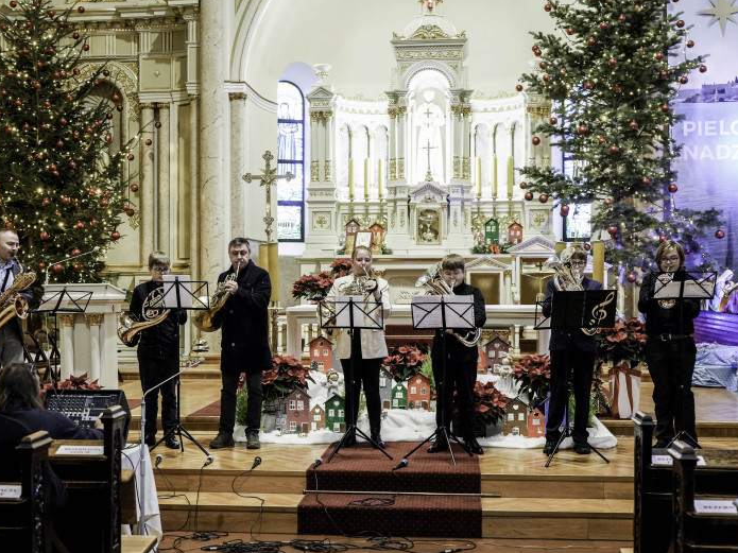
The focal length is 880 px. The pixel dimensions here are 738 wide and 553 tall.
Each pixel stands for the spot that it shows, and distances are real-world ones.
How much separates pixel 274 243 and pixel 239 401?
548cm

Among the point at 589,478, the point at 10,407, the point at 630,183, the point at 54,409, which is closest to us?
the point at 10,407

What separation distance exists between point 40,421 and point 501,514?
3.14 metres

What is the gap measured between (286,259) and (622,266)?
19.1 feet

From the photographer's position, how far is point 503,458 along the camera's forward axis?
6621 millimetres

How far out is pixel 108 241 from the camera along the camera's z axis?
12.1 m

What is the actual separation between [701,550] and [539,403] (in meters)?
4.38

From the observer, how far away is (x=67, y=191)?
11542 mm

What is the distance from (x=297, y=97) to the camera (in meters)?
16.4

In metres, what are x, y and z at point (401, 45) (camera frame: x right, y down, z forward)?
(0.53, -3.74, 14.46)

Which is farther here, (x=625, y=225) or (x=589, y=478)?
(x=625, y=225)

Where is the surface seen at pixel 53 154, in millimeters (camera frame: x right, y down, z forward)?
(-4149, -1606, 11584)

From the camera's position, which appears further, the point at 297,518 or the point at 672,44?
the point at 672,44

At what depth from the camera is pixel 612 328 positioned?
25.3ft

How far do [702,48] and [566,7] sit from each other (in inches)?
91.7

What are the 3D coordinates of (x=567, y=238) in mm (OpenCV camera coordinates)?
(3395, -650, 15260)

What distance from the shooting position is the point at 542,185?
10.9m

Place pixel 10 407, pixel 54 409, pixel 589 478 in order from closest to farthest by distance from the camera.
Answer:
pixel 10 407 < pixel 54 409 < pixel 589 478

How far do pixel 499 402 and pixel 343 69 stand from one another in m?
10.2

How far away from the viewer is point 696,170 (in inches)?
461

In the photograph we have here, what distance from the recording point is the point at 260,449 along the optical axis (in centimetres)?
699

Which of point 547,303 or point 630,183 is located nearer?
point 547,303

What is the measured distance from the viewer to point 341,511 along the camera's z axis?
5.73 metres
